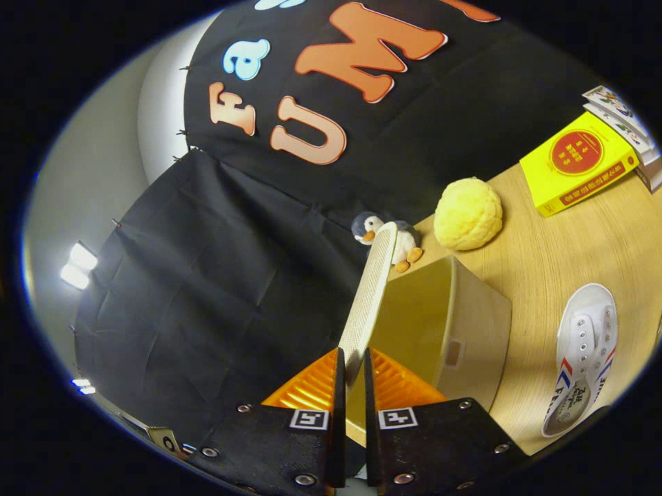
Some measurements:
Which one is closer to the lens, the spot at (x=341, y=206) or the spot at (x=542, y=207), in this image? spot at (x=542, y=207)
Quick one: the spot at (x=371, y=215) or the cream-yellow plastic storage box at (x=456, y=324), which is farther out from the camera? spot at (x=371, y=215)
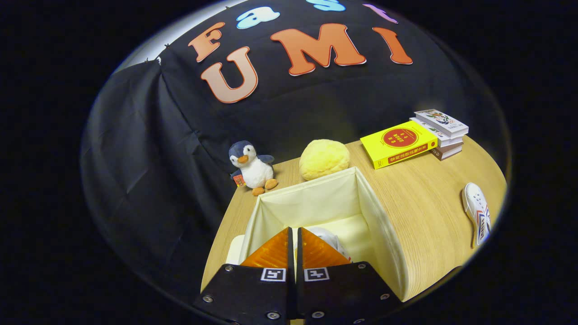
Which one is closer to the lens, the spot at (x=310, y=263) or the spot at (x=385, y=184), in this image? spot at (x=310, y=263)
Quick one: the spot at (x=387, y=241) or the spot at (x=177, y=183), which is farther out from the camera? spot at (x=177, y=183)
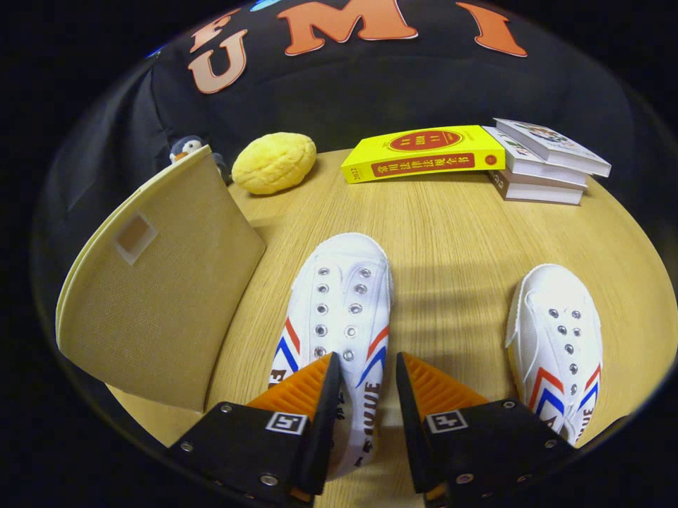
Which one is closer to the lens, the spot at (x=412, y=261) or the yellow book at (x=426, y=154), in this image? spot at (x=412, y=261)
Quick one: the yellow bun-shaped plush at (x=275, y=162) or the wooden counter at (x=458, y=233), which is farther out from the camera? yellow bun-shaped plush
